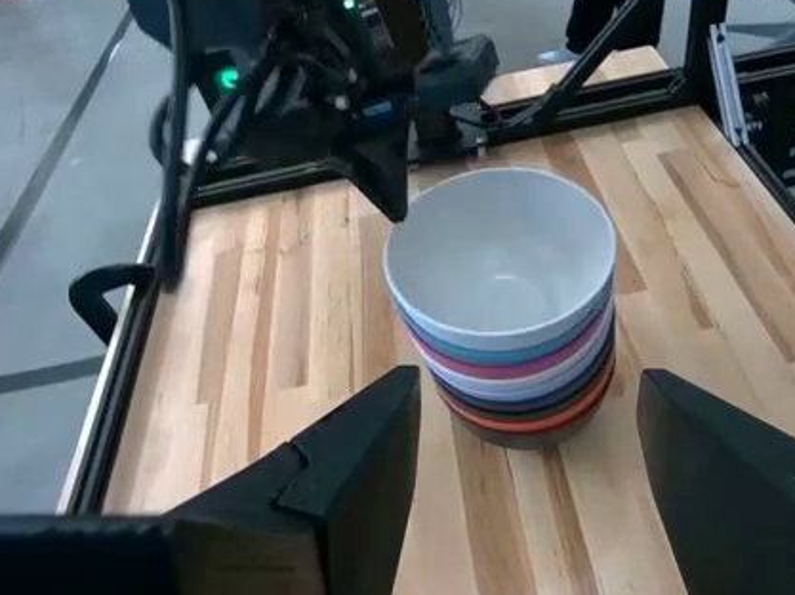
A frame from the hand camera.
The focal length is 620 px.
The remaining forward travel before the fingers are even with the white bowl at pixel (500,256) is 35.7 centimetres.
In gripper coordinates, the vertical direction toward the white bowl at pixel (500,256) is down.
